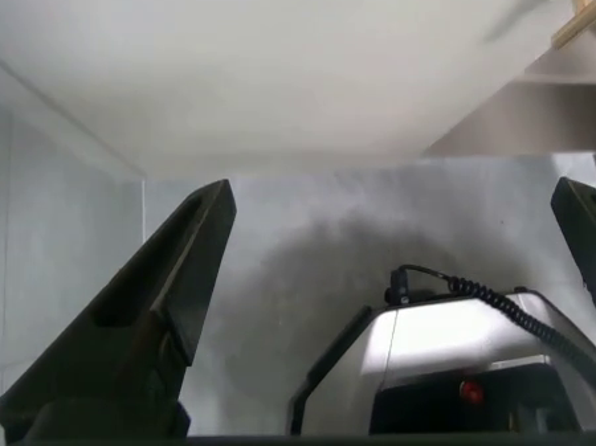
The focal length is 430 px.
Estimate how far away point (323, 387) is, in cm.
51.9
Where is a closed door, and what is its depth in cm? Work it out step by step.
Pixel: (273, 61)
Endpoints: (9, 73), (522, 73)
Size in the image = 522 - 9 = 513 px
Physical size ~ 34.4 cm
Depth = focal length * physical size / size in the image = 430 * 34.4 / 513 = 28.8 cm
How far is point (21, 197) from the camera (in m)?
0.384
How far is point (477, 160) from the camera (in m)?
0.847
